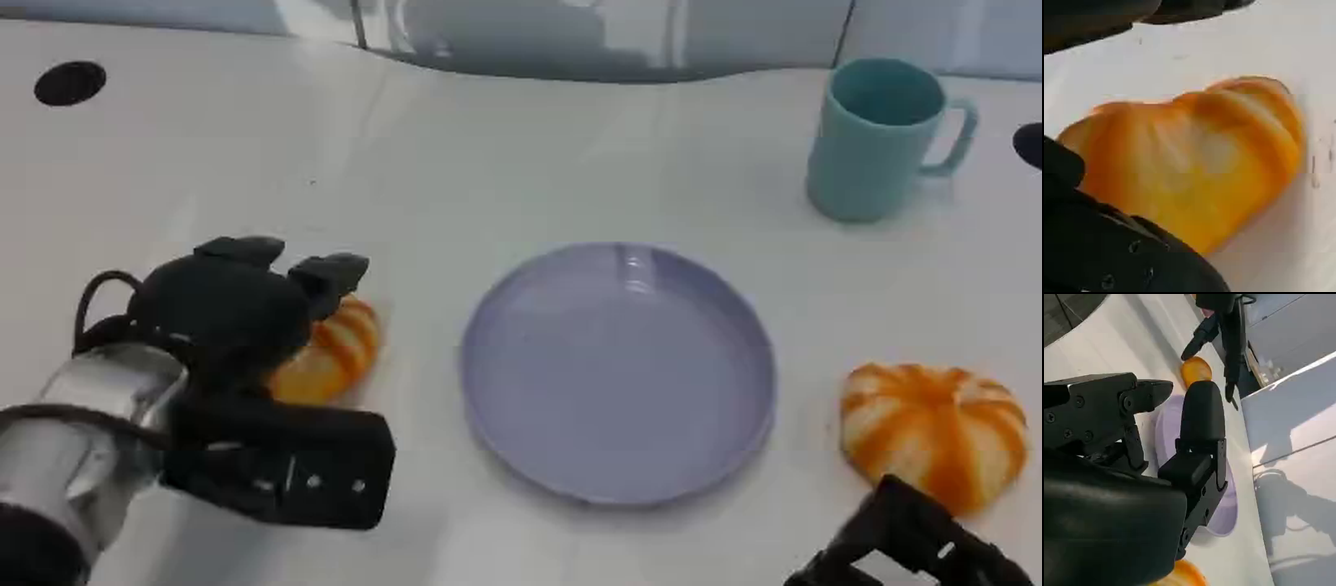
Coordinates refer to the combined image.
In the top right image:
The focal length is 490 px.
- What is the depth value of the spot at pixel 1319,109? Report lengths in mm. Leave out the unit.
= 221
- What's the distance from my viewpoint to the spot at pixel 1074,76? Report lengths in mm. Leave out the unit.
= 339
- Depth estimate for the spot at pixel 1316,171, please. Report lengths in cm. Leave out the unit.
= 19.2
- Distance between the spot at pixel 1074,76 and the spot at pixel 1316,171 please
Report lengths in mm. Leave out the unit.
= 206
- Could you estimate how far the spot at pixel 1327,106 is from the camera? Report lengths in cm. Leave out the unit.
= 22.0
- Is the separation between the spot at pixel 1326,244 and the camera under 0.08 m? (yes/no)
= No
